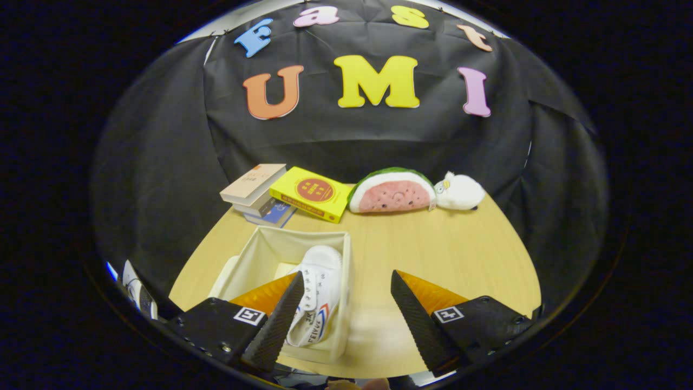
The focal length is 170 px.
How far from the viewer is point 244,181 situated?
593 mm

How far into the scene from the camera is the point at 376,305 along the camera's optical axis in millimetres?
297

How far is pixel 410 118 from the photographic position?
2.135ft

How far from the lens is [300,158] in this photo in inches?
31.39

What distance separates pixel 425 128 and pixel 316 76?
55.8 cm

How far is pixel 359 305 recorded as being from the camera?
0.301 metres

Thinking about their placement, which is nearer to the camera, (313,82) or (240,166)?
(313,82)

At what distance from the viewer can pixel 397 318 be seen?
0.857 ft

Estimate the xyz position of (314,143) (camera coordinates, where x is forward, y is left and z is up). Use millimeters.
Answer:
(753, 170, 287)

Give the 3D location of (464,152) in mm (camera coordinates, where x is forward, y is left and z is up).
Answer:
(701, -556, 260)

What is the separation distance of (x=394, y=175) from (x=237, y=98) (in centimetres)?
91.0

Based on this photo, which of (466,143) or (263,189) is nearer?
(263,189)

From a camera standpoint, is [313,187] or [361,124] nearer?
[313,187]

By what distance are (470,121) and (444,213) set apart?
543 millimetres

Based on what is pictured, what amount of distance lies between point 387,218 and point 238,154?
87.5 centimetres

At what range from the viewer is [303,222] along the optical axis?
0.558 m

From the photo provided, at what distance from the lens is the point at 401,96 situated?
0.600 metres

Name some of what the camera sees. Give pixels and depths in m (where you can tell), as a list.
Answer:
- yellow book [311,193]: 0.565 m
- cream fabric storage box [260,254]: 0.323 m
- small white plush [459,192]: 0.511 m
- watermelon plush [391,190]: 0.529 m
- white canvas shoe [316,294]
